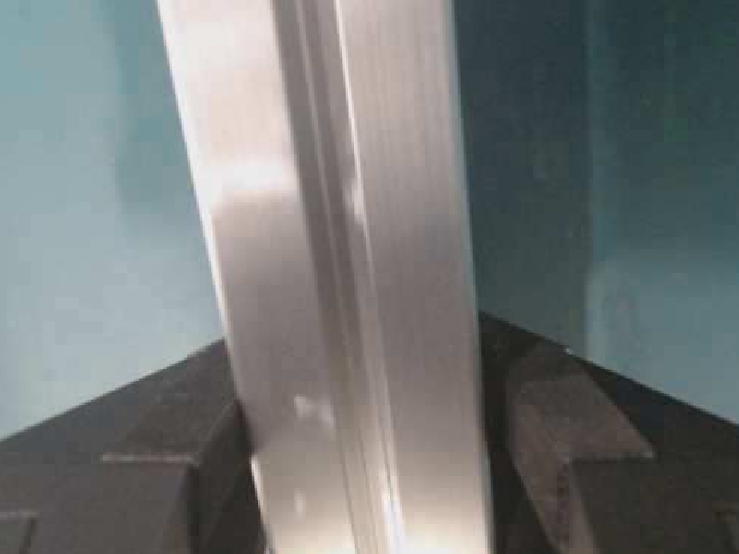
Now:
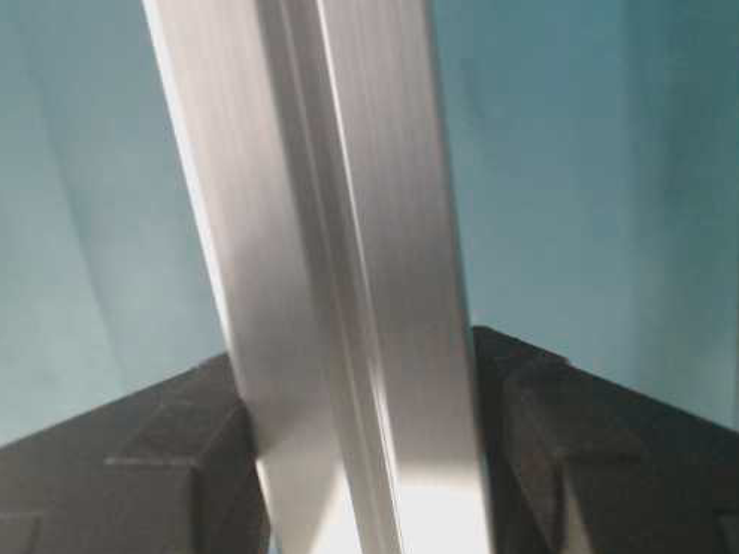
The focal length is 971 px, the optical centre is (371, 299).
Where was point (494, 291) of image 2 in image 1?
out of view
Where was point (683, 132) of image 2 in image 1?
out of view
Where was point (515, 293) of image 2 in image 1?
out of view
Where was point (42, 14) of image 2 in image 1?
out of view
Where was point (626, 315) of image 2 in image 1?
out of view
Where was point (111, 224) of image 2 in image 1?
out of view
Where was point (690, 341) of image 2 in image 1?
out of view
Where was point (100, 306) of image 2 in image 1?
out of view
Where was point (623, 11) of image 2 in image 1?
out of view
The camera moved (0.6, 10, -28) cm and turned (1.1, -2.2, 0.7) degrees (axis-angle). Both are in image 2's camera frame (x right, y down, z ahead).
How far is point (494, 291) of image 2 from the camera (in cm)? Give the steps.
Match in image 1: out of view, so can't triangulate
Depth: about 48.6 cm
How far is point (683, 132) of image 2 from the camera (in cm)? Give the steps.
Match in image 1: out of view, so can't triangulate
Depth: about 44.4 cm
